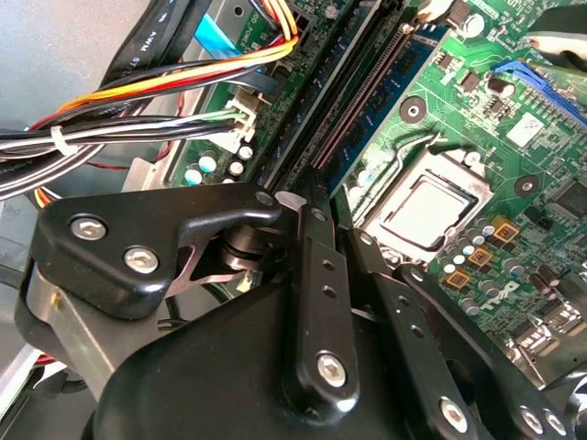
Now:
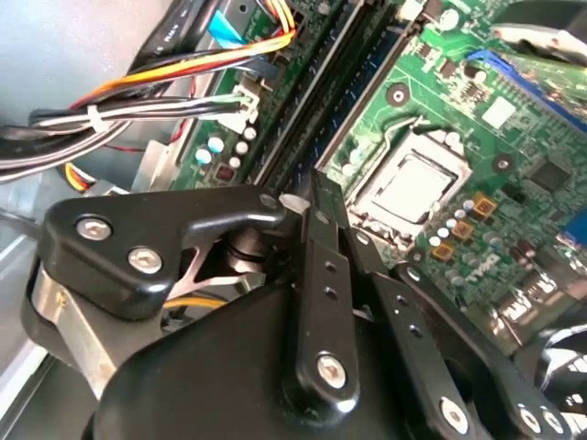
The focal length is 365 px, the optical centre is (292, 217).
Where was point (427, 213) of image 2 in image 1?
[442, 238]
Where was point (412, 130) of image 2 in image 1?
[428, 149]
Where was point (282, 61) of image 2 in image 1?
[283, 73]
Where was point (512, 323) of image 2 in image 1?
[530, 354]
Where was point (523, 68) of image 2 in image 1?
[560, 82]
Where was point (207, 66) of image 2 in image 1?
[194, 80]
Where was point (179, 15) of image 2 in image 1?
[156, 20]
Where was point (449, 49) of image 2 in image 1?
[473, 59]
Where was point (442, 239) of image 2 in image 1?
[457, 266]
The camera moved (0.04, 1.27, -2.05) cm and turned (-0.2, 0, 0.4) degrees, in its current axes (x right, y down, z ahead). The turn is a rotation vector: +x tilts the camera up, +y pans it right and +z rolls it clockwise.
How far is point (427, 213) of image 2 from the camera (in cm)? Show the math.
In image 1: (442, 238)
Lens distortion: small
With the camera's turn undone = (442, 238) rotated by (0.2, 0, -0.4) degrees = (442, 236)
Shift in y = 236 - 213 = 23 px
Pixels from centre = 236 - 217 = 19 px
Depth = (focal length * move down - pixels from centre * move ahead) / shift = (365 * 1.27 - 19 * (-2.05)) / 23 = (463.55 - (-38.95)) / 23 = 502.5 / 23 = 21.8 cm
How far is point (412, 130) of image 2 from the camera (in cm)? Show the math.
In image 1: (428, 149)
Lens distortion: small
With the camera's turn undone = (428, 149) rotated by (0.2, 0, -0.4) degrees = (428, 147)
Shift in y = 147 - 130 = 17 px
Pixels from centre = 147 - 217 = -70 px
Depth = (focal length * move down - pixels from centre * move ahead) / shift = (365 * 1.27 - (-70) * (-2.05)) / 17 = (463.55 - 143.5) / 17 = 320.05 / 17 = 18.8 cm
